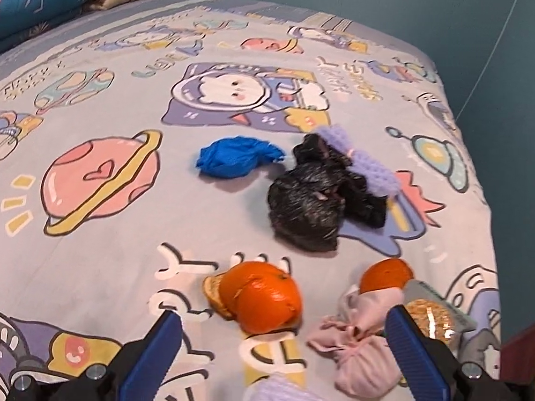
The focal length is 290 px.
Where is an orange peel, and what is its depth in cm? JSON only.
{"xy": [264, 301], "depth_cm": 18.5}
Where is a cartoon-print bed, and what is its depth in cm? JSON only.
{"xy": [49, 245], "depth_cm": 20.3}
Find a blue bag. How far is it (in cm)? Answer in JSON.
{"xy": [232, 156], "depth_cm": 27.3}
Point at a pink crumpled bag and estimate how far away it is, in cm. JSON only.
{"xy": [358, 353], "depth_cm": 17.8}
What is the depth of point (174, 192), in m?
0.271
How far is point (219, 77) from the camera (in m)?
0.454
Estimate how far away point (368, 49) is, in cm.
75.5
